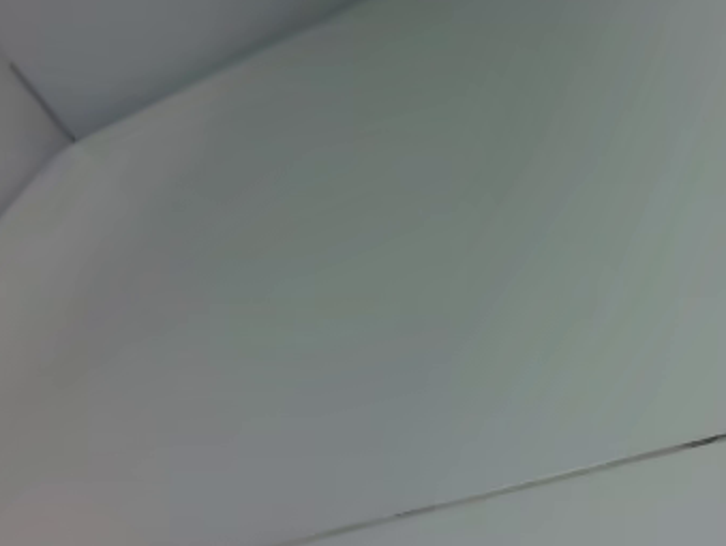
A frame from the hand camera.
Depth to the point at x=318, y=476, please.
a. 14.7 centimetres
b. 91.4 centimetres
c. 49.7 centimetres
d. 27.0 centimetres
c
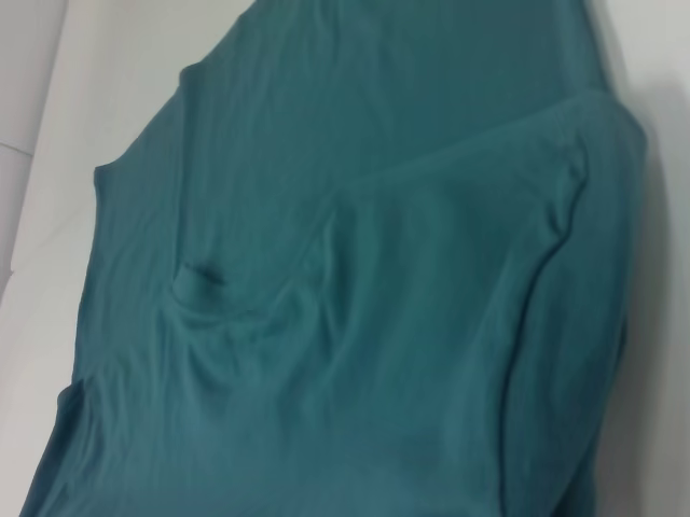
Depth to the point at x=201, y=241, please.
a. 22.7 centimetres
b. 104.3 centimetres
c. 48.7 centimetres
c
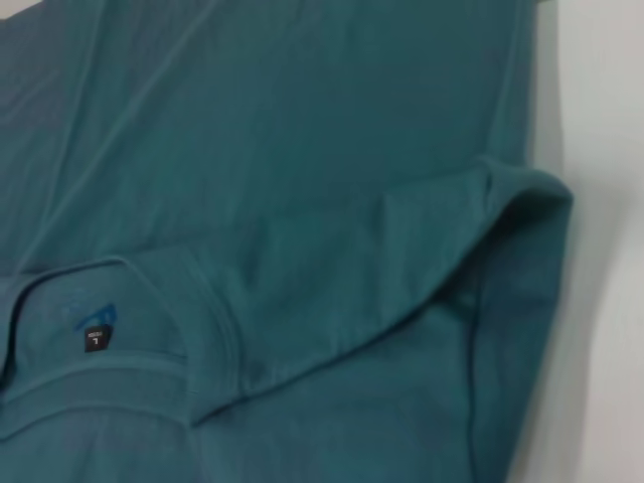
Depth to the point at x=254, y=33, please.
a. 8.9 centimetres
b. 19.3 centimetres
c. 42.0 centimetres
c
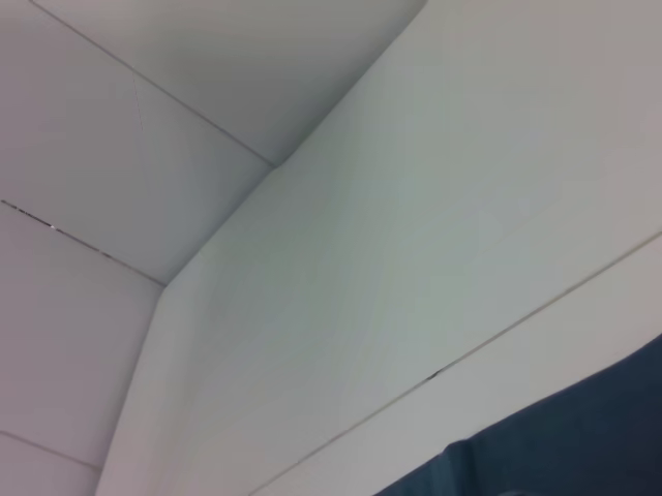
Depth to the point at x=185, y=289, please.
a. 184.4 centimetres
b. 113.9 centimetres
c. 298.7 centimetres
b
